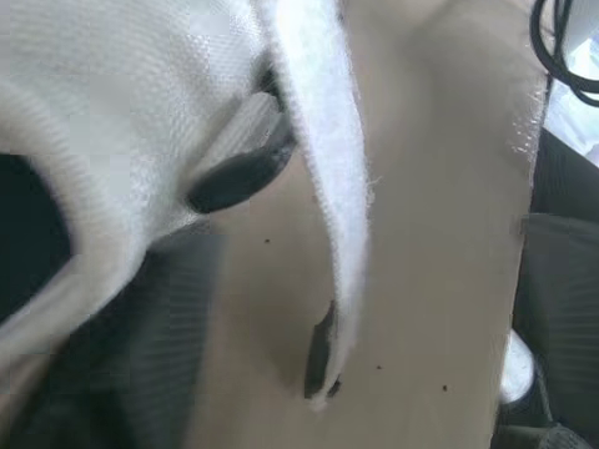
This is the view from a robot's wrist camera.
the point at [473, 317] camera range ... 17.4 cm.
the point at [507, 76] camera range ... 29.9 cm.
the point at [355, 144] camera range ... 8.2 cm.
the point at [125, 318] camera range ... 6.6 cm.
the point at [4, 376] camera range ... 7.0 cm.
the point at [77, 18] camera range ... 7.5 cm.
